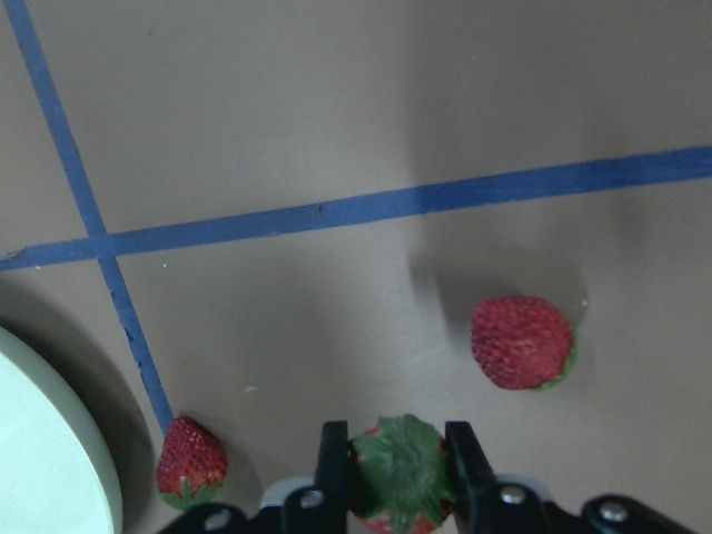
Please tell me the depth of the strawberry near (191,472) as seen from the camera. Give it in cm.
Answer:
21.8 centimeters
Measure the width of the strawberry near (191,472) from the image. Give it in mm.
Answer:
29 millimeters
